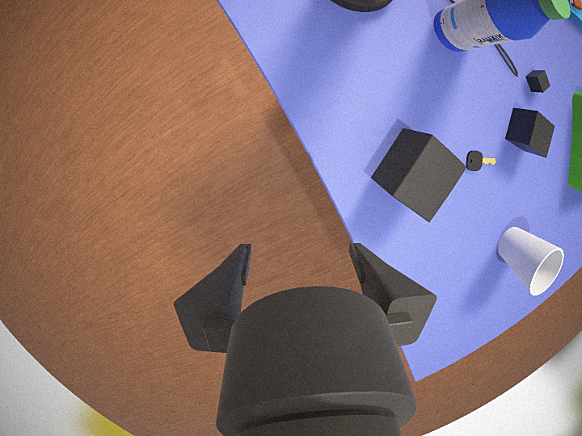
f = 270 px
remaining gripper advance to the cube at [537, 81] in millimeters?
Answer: approximately 121 mm
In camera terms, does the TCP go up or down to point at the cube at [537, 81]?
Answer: up
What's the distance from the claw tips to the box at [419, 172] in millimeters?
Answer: approximately 130 mm
